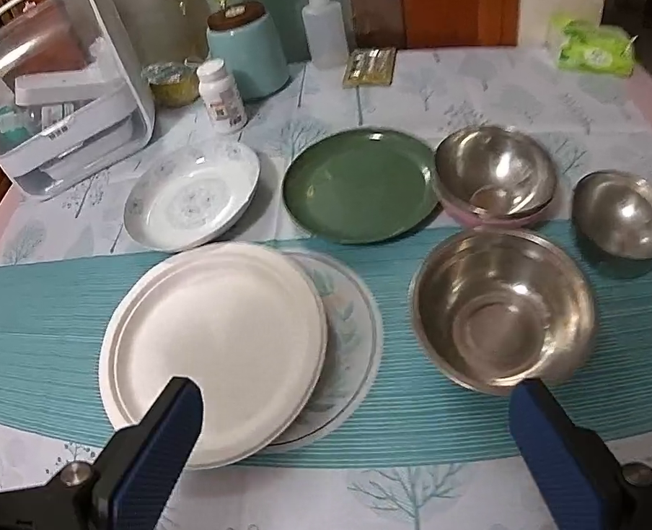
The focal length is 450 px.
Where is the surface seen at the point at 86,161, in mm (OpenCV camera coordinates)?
(-366, -154, 586)

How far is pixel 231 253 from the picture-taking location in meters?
0.44

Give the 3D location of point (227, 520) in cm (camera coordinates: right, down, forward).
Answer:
(-8.0, 20.1, 30.0)

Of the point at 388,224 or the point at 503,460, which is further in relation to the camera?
the point at 388,224

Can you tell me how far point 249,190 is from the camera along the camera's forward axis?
471mm

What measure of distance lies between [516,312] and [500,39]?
51.7cm

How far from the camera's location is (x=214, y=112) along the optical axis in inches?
22.18

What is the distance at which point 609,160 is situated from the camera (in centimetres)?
44.4

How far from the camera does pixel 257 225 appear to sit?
47.7cm

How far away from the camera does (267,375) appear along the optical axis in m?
0.37

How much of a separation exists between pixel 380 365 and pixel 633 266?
23.9cm

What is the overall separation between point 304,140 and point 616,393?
1.500 feet

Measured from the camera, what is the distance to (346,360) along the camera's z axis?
1.201 feet

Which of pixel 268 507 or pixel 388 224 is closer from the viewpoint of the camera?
pixel 268 507

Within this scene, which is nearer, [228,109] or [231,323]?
[231,323]

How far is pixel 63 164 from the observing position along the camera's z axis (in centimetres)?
57.2

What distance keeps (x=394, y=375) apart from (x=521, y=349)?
10.9 centimetres
